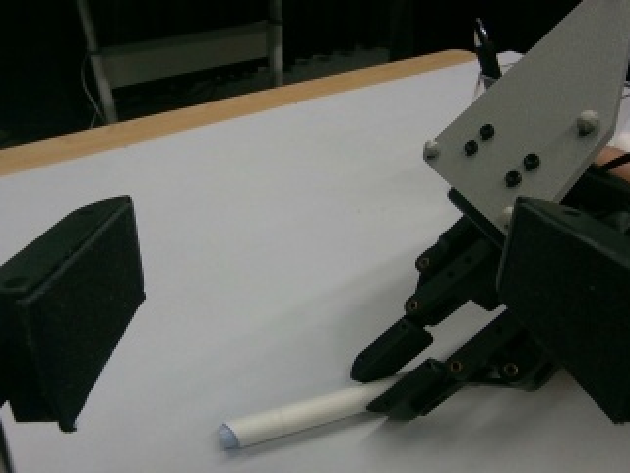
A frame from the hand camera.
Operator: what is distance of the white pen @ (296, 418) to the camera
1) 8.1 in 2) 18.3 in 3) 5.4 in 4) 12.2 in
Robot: 1) 8.1 in
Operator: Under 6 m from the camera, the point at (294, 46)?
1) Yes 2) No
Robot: 1) Yes
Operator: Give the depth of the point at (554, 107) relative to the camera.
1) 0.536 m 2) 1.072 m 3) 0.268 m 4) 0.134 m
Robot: 4) 0.134 m
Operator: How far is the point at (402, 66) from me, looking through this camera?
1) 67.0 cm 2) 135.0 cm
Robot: 1) 67.0 cm
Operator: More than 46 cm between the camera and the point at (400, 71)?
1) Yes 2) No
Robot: 1) Yes
